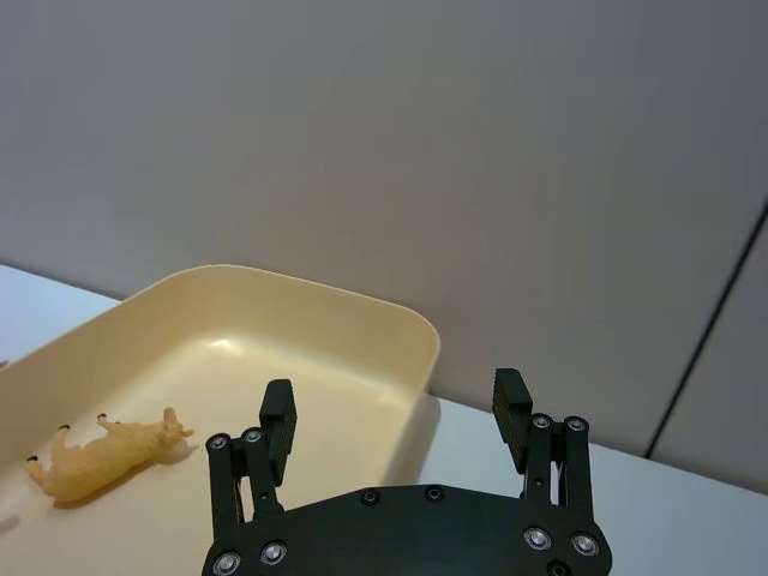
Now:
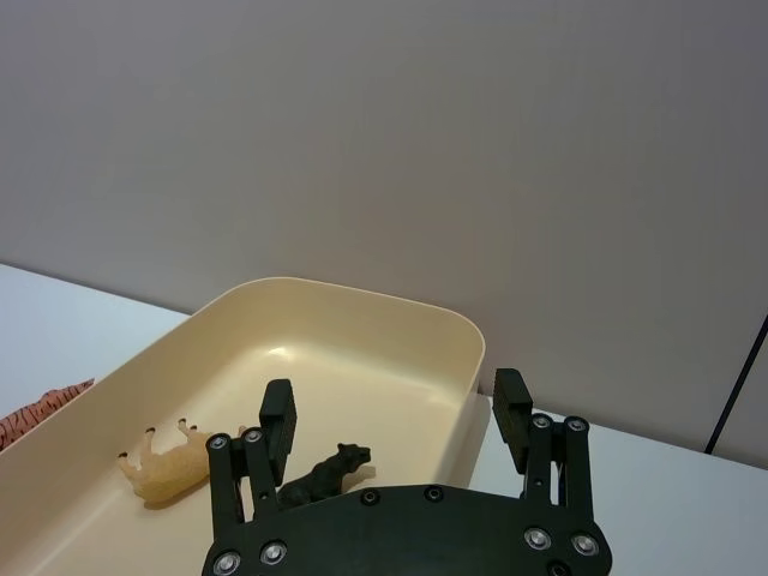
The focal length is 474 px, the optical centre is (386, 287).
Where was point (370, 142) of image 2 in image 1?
[334, 126]
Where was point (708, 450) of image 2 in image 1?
[647, 455]
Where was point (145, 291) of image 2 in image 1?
[73, 273]
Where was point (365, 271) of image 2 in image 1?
[319, 263]
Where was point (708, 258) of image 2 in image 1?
[659, 265]
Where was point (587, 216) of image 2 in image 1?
[548, 217]
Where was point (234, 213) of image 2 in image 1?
[181, 192]
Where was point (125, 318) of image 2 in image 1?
[47, 302]
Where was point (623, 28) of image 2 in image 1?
[594, 31]
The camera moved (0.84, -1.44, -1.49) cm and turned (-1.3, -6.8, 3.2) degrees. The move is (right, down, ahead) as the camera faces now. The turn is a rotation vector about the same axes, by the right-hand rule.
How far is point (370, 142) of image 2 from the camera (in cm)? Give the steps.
Match in image 1: (334, 126)
Lens distortion: small
Corrected for the turn = (334, 126) rotated by (1.3, 6.8, -3.2) degrees = (381, 117)
Disparity in y = 117 - 142 = -25 px
Pixels from centre = 117 - 287 = -170 px
Depth = (focal length * move down - pixels from centre * move ahead) / disparity = (474 * (-1.44) - (-170) * (-1.49)) / (-25) = (-682.56 - 253.3) / (-25) = -935.86 / (-25) = 37.4 cm
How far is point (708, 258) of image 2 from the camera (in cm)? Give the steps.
Match in image 1: (659, 265)
Lens distortion: small
Corrected for the turn = (659, 265) rotated by (1.3, 6.8, -3.2) degrees = (738, 234)
Disparity in x = 738 - 708 = 30 px
Pixels from centre = 738 - 386 = 352 px
Depth = (focal length * move right - pixels from centre * move ahead) / disparity = (474 * 0.84 - 352 * (-1.49)) / 30 = (398.16 - (-524.48)) / 30 = 922.64 / 30 = 30.8 cm
